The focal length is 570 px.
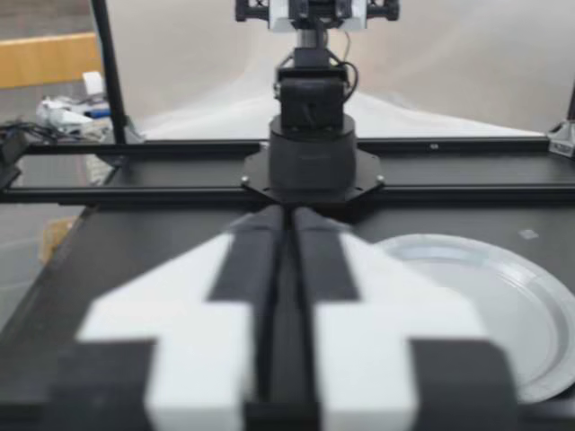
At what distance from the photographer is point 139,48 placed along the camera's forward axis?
1074 mm

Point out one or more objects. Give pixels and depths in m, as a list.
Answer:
- shiny plate [516,297]: 0.593 m
- black table [135,243]: 0.723 m

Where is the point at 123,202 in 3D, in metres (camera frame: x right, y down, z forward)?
(-0.233, -0.031, 0.827)

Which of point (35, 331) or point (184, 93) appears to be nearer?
point (35, 331)

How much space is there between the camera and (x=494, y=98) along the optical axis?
113.2 cm

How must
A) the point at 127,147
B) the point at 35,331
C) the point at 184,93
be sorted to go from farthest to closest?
the point at 184,93 → the point at 127,147 → the point at 35,331

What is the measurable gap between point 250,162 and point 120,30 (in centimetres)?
38.6

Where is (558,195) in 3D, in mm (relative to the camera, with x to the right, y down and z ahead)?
(377, -39, 789)

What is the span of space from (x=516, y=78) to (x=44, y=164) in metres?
0.887

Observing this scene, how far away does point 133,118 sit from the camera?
1.131 metres

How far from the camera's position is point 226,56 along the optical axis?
1.136 meters

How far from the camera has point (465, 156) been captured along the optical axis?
0.945 m

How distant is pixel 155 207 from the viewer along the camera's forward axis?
80.9 cm

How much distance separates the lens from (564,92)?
1080 millimetres

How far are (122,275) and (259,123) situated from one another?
0.554 m

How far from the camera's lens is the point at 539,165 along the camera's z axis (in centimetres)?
90.8

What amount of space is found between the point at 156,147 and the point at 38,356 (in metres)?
0.522

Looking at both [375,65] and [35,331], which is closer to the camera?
[35,331]
